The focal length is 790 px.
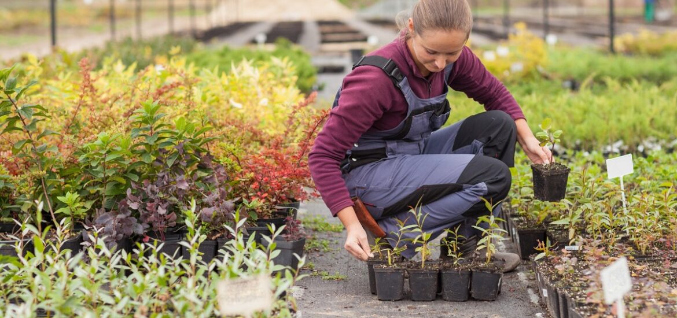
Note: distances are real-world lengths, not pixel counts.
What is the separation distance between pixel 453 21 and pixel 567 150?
219cm

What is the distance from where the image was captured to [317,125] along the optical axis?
3.58m

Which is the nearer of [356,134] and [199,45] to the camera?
[356,134]

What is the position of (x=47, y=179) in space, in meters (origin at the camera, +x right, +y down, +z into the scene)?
(-1.18, 0.08, 3.23)

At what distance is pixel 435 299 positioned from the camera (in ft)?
9.77

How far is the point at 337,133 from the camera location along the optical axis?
2947 millimetres

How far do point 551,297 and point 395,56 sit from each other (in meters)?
1.05

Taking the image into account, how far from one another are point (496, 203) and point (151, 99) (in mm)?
1588

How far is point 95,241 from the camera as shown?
2822mm

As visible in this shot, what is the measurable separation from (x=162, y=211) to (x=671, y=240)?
1966 mm

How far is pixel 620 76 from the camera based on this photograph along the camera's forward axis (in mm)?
9312

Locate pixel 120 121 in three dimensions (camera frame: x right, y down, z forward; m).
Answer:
(-0.92, -0.16, 3.36)

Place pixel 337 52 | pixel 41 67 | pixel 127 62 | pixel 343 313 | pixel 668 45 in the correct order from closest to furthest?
pixel 343 313 → pixel 41 67 → pixel 127 62 → pixel 668 45 → pixel 337 52

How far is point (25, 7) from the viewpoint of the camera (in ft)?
158

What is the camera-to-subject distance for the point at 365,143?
319cm

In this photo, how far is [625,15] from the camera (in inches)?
1699

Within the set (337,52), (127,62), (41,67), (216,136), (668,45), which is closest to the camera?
(216,136)

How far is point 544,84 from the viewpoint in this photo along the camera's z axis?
8.16 metres

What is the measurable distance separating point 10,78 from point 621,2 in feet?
199

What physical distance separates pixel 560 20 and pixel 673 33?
24.3 meters

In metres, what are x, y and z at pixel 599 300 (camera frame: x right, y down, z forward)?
(0.78, 0.43, 2.39)

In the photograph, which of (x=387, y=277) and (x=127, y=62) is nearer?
(x=387, y=277)

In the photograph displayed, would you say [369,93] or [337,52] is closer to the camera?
[369,93]
